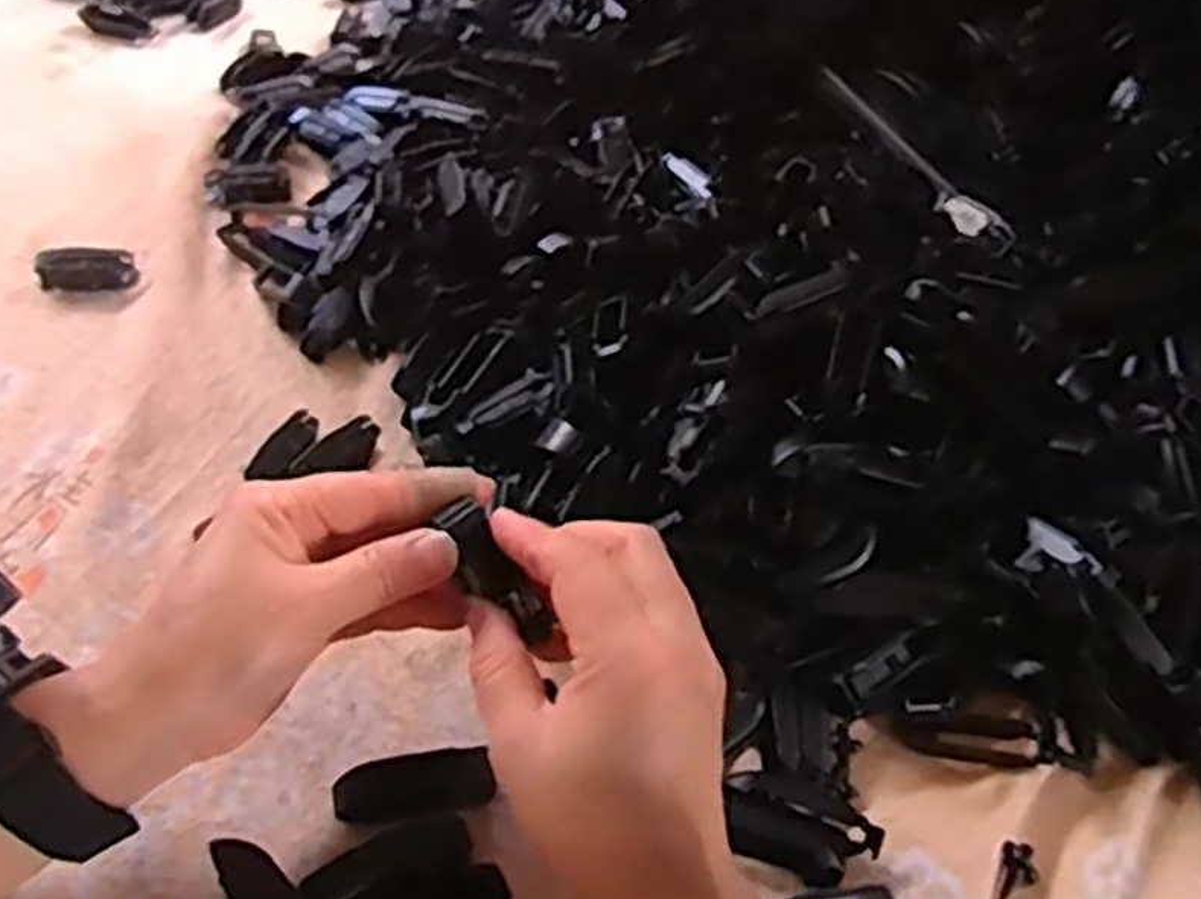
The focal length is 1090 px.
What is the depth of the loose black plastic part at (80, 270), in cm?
57.1
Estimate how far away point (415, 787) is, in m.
0.377
